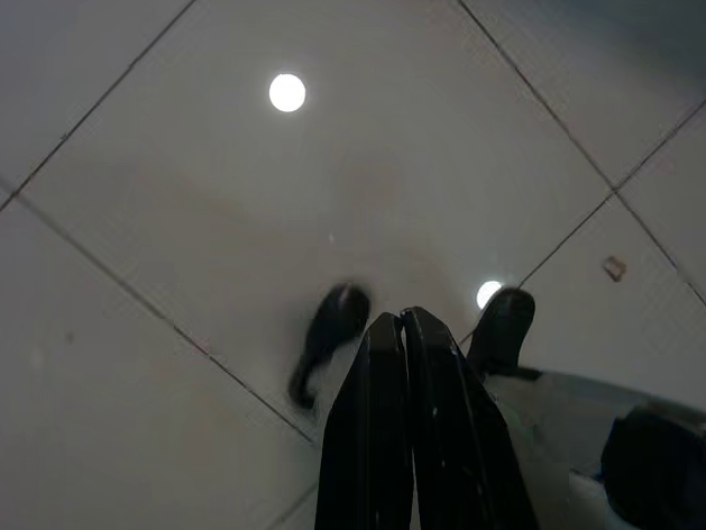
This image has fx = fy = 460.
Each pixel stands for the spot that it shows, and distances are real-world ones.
Between the spot at pixel (454,26) and the spot at pixel (57,167), the distance is 0.567m.
The scene depth at the spot at pixel (141,259) is 0.622m.
distance from the spot at pixel (127,300) to the spot at pixel (540,45) is roughly 0.686m
